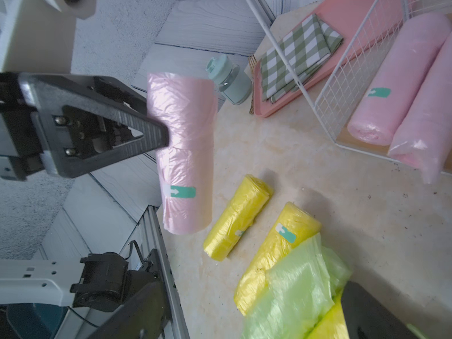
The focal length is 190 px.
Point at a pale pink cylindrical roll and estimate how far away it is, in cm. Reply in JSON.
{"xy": [381, 111], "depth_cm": 20.2}
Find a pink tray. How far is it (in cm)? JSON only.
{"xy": [342, 10], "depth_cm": 38.5}
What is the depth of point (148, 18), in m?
0.49
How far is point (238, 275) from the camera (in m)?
0.31
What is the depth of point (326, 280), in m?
0.17
